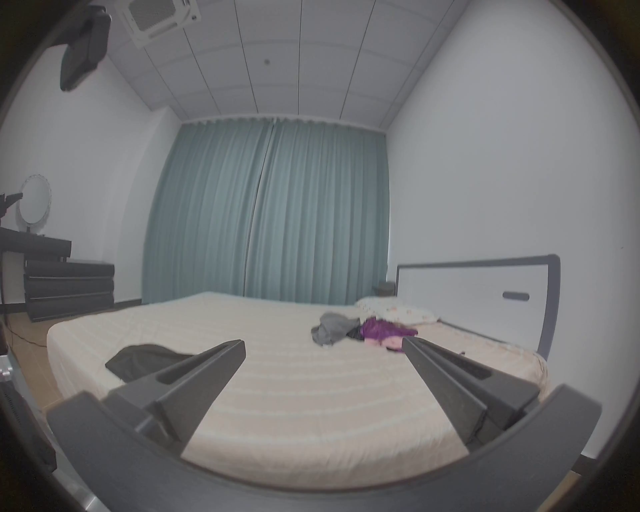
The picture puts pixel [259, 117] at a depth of 2.06m.
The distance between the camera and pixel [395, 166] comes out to 1.94m.
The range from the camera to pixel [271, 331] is 0.81m.
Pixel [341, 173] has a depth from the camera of 2.09m.
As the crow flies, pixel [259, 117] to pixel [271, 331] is 2.81m.
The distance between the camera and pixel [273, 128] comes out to 2.06m.
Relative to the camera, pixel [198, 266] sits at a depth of 1.82m.
